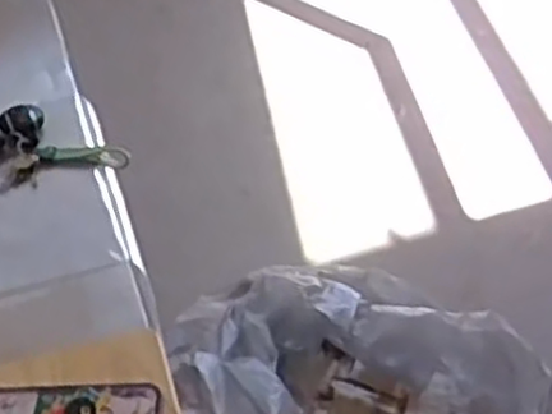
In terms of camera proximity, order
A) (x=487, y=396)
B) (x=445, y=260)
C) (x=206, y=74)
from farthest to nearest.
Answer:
(x=206, y=74)
(x=445, y=260)
(x=487, y=396)

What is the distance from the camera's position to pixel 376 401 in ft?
3.883

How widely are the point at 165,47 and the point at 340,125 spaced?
0.391 meters

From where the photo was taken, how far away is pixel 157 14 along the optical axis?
1944 mm

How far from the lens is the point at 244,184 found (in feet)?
5.168

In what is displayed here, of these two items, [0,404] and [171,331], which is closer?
[0,404]

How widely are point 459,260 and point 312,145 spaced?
0.509 m

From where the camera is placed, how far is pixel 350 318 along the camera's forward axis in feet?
3.756

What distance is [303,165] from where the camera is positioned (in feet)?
6.035

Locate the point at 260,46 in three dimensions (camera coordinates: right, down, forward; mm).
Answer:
(-35, -359, 2045)

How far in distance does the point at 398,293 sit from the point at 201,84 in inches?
29.52

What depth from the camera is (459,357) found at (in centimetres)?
118.2

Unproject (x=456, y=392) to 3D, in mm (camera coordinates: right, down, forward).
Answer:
(243, 249, 1193)

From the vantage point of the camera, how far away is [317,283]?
46.50 inches

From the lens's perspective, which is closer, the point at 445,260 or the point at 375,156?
the point at 445,260

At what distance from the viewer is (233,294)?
130.0cm

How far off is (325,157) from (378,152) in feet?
0.370

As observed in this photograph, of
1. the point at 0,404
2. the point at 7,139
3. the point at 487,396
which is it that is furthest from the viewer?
the point at 487,396

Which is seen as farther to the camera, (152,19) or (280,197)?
(152,19)

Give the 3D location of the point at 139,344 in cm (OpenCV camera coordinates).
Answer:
(-10.9, 11.0, 71.9)

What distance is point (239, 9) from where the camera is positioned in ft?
6.809

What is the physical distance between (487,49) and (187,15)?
2.162 feet

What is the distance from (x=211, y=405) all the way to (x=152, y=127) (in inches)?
26.03
